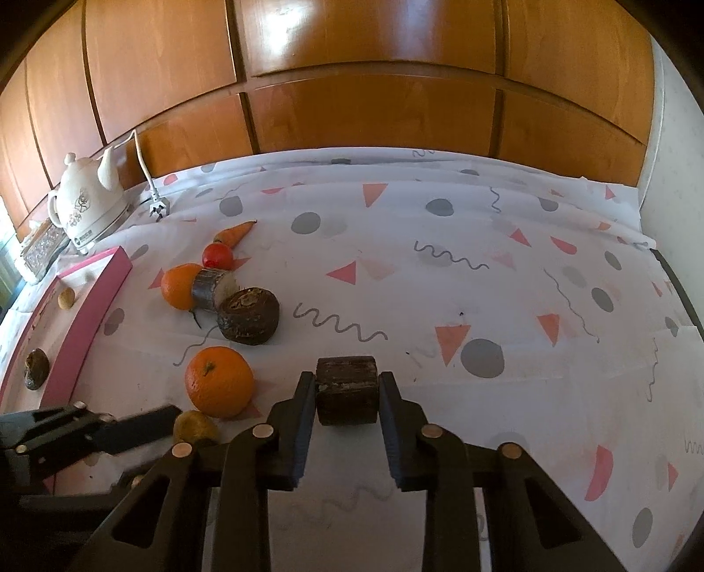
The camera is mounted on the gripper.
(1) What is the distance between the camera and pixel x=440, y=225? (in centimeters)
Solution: I'd estimate 24.4 cm.
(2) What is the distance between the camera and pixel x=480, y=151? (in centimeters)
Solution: I'd estimate 33.7 cm.
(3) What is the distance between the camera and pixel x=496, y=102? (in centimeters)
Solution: I'd estimate 26.9 cm.
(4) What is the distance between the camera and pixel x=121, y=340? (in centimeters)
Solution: I'd estimate 17.2 cm.
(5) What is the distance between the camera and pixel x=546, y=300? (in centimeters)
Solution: I'd estimate 17.6 cm.
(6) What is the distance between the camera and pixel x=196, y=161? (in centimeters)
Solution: I'd estimate 39.0 cm.
